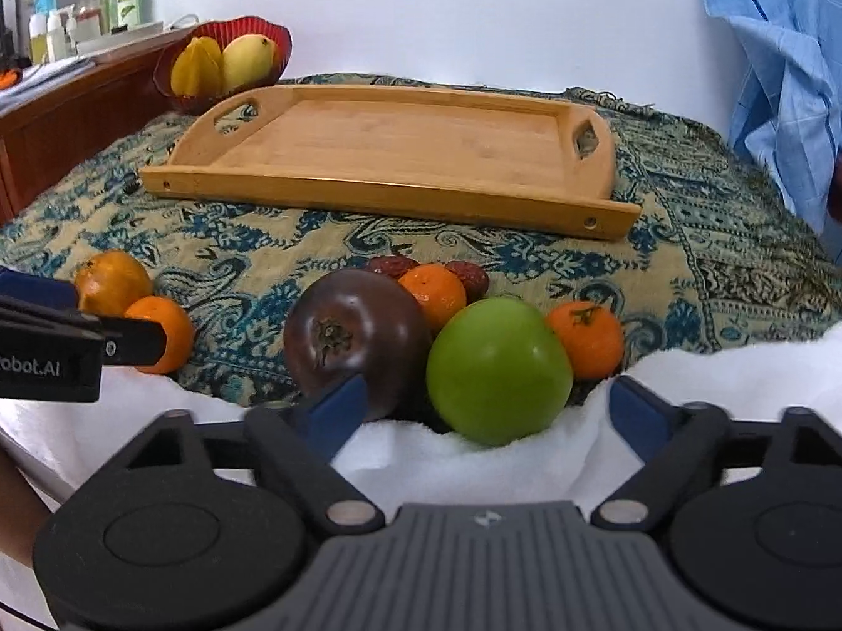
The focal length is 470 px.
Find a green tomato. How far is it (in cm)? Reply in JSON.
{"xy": [496, 371], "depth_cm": 16.5}
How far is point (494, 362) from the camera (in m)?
0.17
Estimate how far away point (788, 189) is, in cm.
53.5
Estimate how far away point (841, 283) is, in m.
0.31
